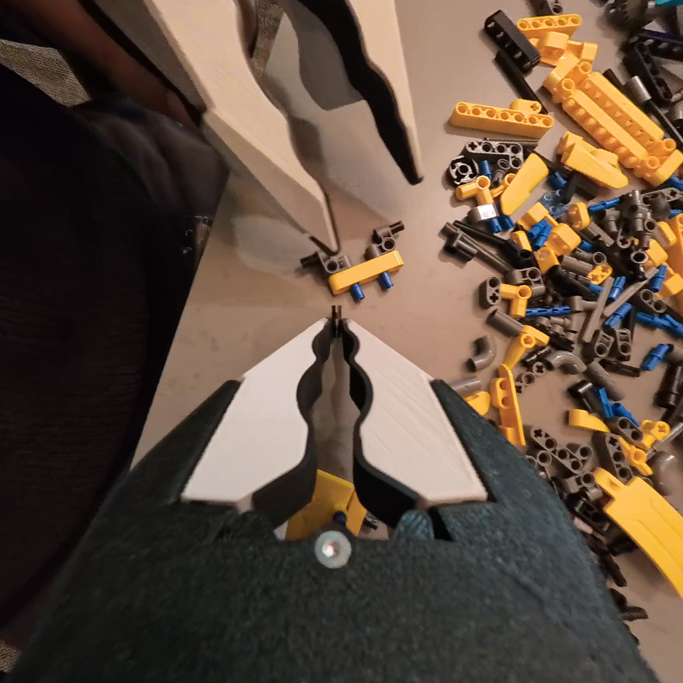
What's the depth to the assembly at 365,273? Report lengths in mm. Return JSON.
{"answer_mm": 158}
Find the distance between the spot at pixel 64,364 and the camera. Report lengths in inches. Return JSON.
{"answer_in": 6.4}
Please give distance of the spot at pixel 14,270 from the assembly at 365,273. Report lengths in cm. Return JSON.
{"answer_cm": 16.7}
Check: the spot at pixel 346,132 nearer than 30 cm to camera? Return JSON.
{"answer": true}
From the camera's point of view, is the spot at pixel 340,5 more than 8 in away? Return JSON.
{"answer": false}
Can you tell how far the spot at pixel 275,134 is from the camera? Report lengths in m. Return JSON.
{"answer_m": 0.111}
